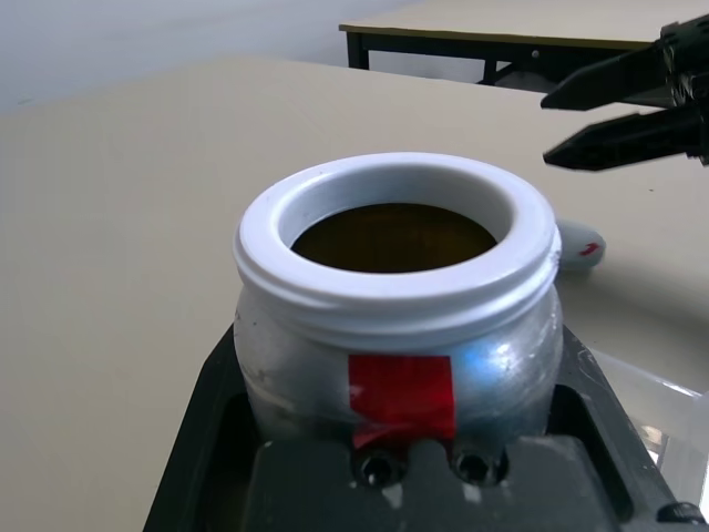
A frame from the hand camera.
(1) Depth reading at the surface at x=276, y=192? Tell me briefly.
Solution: Approximately 85 millimeters.
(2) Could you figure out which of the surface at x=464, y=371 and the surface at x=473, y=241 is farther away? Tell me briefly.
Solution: The surface at x=473, y=241 lies farther out.
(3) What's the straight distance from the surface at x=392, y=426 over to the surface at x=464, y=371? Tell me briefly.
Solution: About 13 millimeters, straight-line.
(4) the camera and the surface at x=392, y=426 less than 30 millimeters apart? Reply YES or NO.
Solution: NO
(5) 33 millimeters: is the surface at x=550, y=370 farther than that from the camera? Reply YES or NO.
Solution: YES
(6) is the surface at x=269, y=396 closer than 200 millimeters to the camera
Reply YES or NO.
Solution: YES
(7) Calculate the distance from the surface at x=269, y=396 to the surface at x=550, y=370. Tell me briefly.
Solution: Around 48 millimeters.
